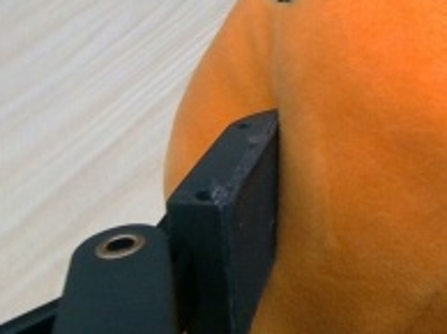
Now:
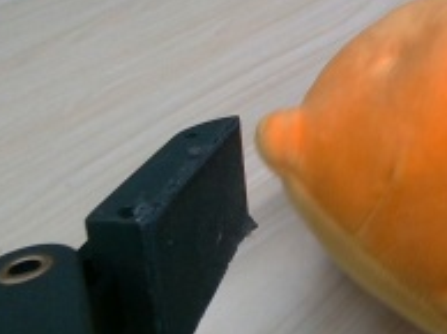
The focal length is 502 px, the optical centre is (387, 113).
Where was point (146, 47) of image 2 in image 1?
out of view
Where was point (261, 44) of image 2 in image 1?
out of view
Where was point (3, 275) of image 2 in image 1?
on the gripper
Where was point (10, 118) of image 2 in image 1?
out of view
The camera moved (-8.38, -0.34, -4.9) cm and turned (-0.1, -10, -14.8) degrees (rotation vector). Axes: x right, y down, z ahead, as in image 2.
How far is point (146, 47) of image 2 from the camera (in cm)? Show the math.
In image 1: out of view, so can't triangulate
Depth ≈ 33.1 cm
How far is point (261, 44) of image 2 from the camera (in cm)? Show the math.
In image 1: out of view, so can't triangulate
Depth ≈ 33.1 cm
